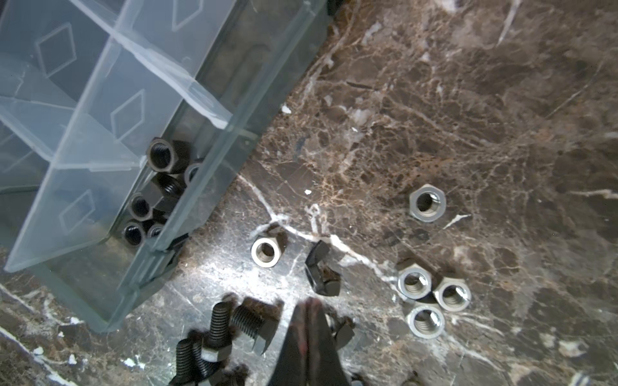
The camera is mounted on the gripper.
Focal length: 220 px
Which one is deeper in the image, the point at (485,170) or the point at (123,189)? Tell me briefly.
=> I think the point at (123,189).
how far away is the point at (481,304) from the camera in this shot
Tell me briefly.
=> It's about 14.9cm away.
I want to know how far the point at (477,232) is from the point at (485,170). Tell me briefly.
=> Looks like 3.9cm.
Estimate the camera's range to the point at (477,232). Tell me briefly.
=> Maybe 14.5cm.
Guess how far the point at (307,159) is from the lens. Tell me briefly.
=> About 15.5cm from the camera.
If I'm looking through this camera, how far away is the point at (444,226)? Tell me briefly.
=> Close to 14.7cm.
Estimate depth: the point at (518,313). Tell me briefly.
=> Close to 14.6cm.
